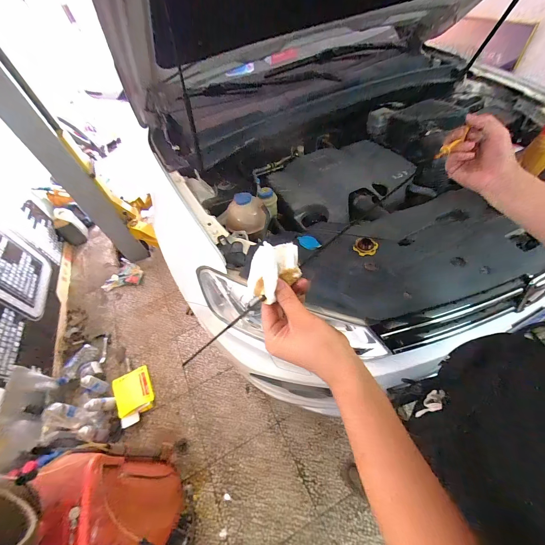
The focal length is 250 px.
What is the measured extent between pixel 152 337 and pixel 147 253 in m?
0.90

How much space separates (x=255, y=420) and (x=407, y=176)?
1364 mm

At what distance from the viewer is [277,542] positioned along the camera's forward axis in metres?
1.02

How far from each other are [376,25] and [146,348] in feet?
7.21

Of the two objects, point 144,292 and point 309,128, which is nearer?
point 309,128

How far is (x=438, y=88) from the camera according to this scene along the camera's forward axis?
3.977 feet

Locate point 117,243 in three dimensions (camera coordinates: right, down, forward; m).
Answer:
(-1.351, -0.256, 2.152)

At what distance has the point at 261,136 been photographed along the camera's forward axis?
1123 mm

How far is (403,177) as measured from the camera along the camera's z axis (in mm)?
977

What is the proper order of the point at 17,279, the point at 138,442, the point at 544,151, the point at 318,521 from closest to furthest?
1. the point at 544,151
2. the point at 318,521
3. the point at 138,442
4. the point at 17,279

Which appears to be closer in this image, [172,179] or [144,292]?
[172,179]

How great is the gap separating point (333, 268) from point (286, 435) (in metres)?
1.02

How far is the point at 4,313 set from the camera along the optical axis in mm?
1426

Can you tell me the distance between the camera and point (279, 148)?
1253 mm

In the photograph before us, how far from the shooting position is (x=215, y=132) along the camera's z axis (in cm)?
101.7

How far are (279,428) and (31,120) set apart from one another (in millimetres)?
2187

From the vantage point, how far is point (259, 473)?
1.17 m

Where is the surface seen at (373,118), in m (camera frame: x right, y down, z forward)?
(0.495, -0.752, 1.211)

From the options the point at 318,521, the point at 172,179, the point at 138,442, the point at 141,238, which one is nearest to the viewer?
the point at 172,179

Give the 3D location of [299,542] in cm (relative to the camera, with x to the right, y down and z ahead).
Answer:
(11.3, 111.0, 101.8)

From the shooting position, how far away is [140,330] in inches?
68.84

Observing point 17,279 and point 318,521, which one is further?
point 17,279

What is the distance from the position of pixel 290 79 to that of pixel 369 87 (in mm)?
413
